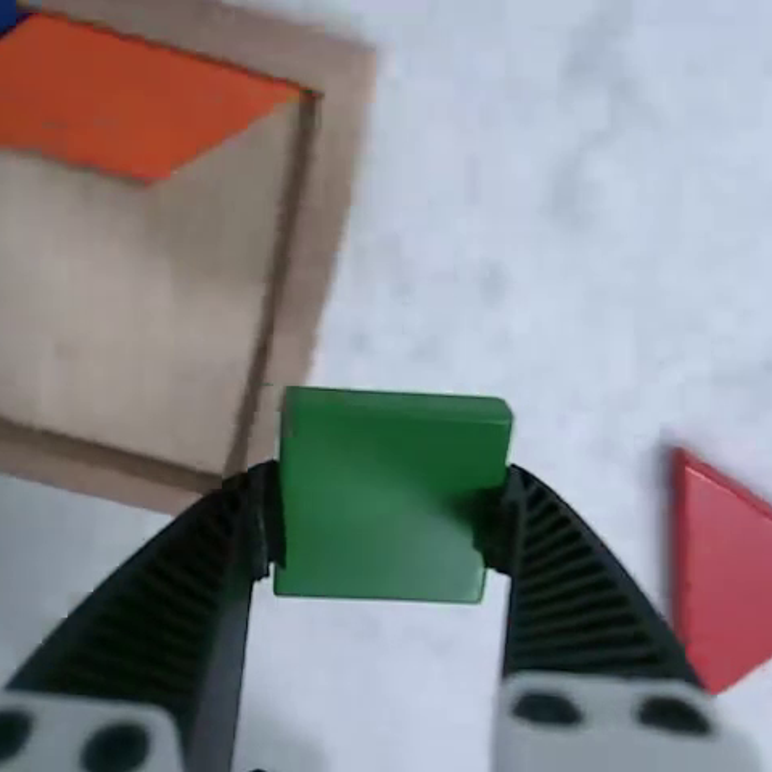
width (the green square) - 3.2 centimeters
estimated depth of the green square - 12.1 centimeters
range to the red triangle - 18.5 centimeters
